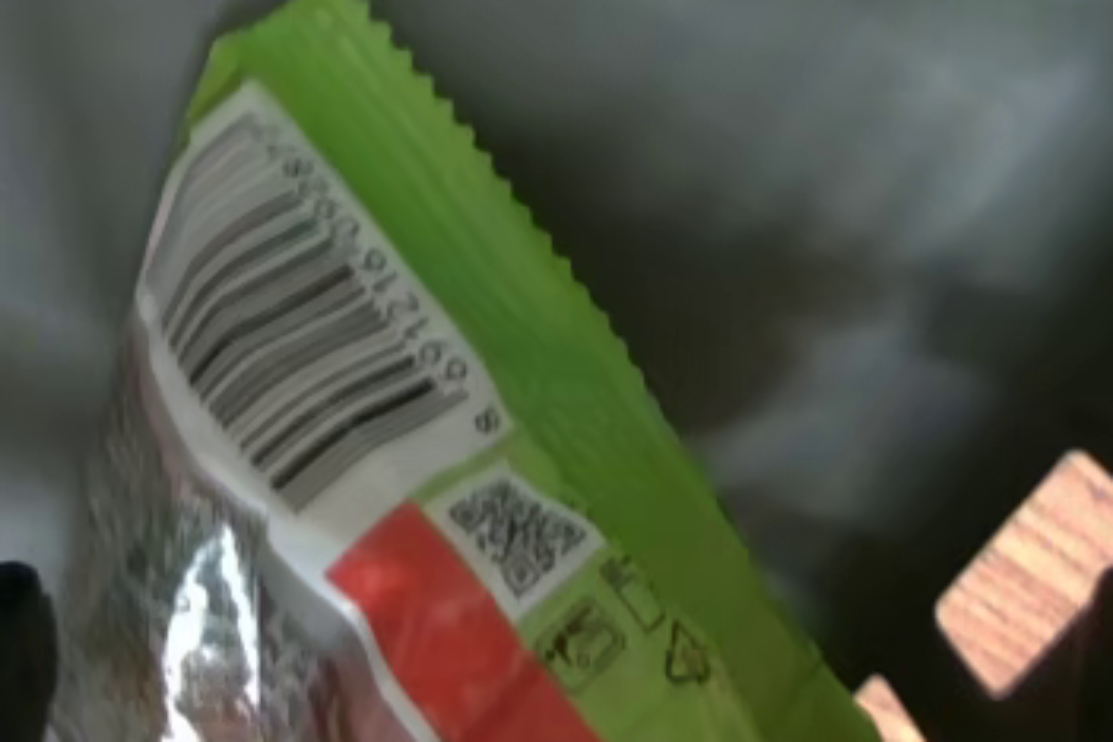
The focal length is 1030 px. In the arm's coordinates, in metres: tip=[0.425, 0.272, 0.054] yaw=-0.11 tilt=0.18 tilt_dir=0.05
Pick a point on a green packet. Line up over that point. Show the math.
Green packet: at (394, 385)
Where the gripper would land: (497, 441)
Gap right in the picture ≈ -0.012 m
Gap up in the picture ≈ 0.030 m
Picture right, in the arm's axes = (cos(yaw), sin(yaw)) = (cos(-0.11), sin(-0.11)) = (0.994, -0.110)
Picture up, in the arm's axes = (-sin(yaw), cos(yaw)) = (0.110, 0.994)
Move = gap right × picture right + gap up × picture up = -0.012 × (0.994, -0.110) + 0.030 × (0.110, 0.994) = (-0.009, 0.031) m
New position = tip + move = (0.425, 0.272) + (-0.009, 0.031) = (0.416, 0.303) m
Distance to move = √((-0.009)² + 0.031²) = 0.032 m
Already lined up (within 0.02 m)? 0.032 ≥ 0.02, so no
